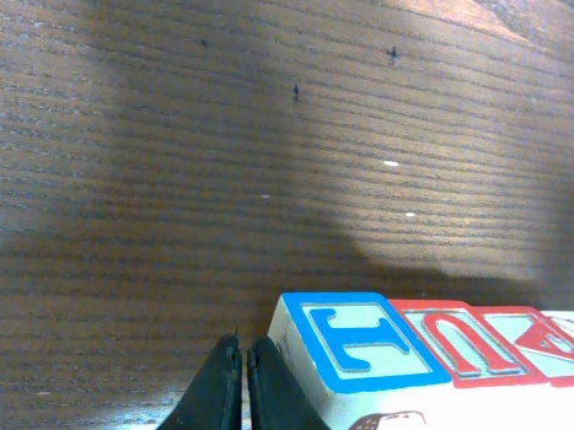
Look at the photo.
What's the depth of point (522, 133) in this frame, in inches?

6.2 inches

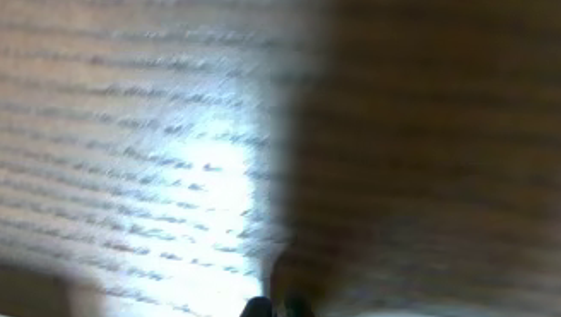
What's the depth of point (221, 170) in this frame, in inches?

3.7 inches

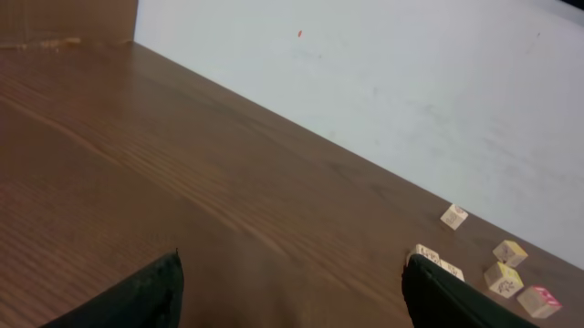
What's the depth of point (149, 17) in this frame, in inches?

24.9 inches

